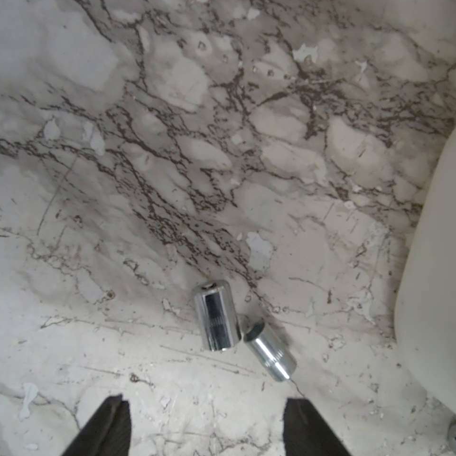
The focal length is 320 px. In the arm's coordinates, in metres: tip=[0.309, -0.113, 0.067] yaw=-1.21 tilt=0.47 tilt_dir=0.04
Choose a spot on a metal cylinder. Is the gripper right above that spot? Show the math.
Metal cylinder: pixel (212, 296)
Spot straight below the gripper: (186, 341)
Offset right in the picture ≈ 0.010 m
Offset up in the picture ≈ 0.023 m
Picture right, in the arm's axes = (cos(yaw), sin(yaw)) = (cos(-1.21), sin(-1.21)) = (0.353, -0.936)
Picture up, in the arm's axes = (-sin(yaw), cos(yaw)) = (0.936, 0.353)
Move = offset right × picture right + offset up × picture up = 0.010 × (0.353, -0.936) + 0.023 × (0.936, 0.353) = (0.025, -0.001) m
Target = tip + move = (0.309, -0.113) + (0.025, -0.001) = (0.334, -0.114) m
Length of the move = √(0.025² + (-0.001)²) = 0.025 m
Lined up (within 0.02 m)? 0.025 ≥ 0.02, so no
